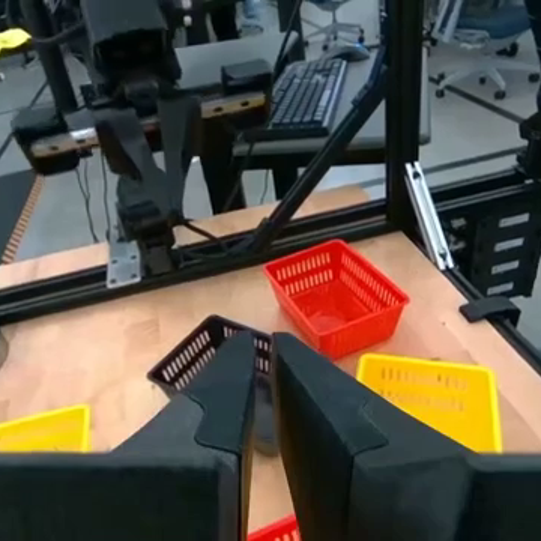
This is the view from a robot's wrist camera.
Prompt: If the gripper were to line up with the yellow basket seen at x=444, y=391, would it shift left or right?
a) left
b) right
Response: b)

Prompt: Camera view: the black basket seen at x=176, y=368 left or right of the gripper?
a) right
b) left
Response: b)

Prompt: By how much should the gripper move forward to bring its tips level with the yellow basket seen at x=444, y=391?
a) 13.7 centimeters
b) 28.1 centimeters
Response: b)

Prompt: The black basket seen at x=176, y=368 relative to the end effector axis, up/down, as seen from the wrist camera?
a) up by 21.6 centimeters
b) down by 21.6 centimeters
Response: b)

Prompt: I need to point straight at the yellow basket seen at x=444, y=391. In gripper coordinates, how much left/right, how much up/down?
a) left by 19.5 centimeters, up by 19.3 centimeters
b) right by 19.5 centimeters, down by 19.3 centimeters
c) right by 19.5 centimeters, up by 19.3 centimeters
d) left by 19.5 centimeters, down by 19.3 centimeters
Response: b)

